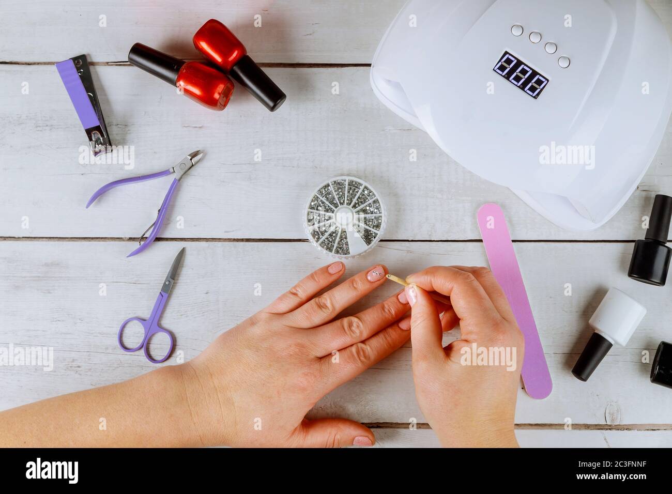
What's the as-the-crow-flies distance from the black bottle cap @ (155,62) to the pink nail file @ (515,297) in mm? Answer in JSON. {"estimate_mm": 347}
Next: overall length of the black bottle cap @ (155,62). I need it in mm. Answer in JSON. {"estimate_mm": 42}
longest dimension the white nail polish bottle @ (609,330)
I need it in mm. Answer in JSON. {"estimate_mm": 77}
